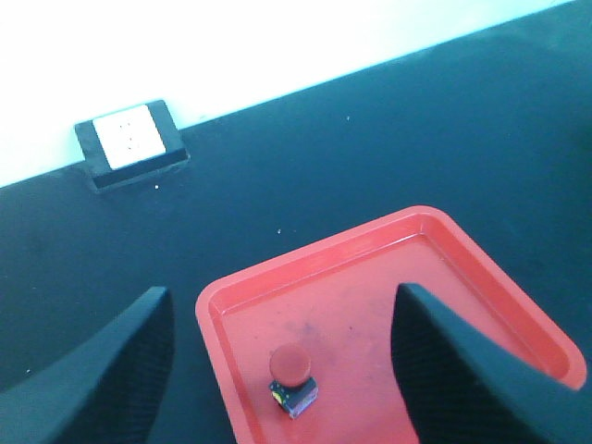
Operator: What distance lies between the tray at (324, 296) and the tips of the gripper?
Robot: 42.3 centimeters
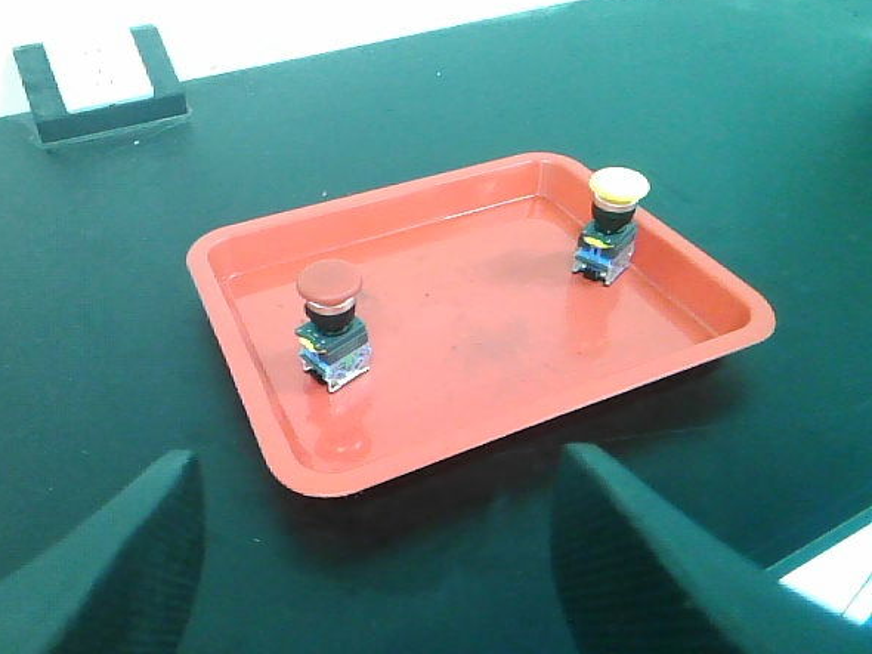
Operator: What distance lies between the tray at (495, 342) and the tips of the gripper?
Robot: 37.4 centimeters
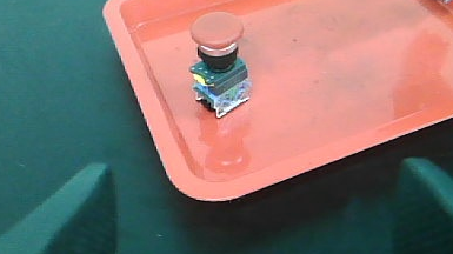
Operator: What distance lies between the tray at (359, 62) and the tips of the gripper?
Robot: 39.1 centimeters
